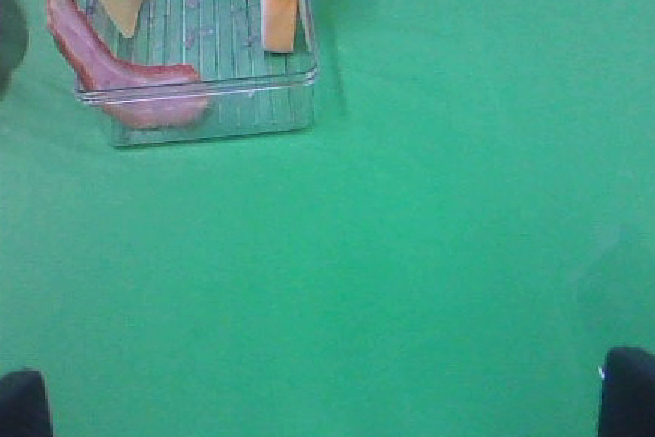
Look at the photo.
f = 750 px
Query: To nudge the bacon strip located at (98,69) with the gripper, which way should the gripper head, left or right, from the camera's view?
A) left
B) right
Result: A) left
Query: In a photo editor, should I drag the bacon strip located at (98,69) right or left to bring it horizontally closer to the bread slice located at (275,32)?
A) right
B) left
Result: A) right
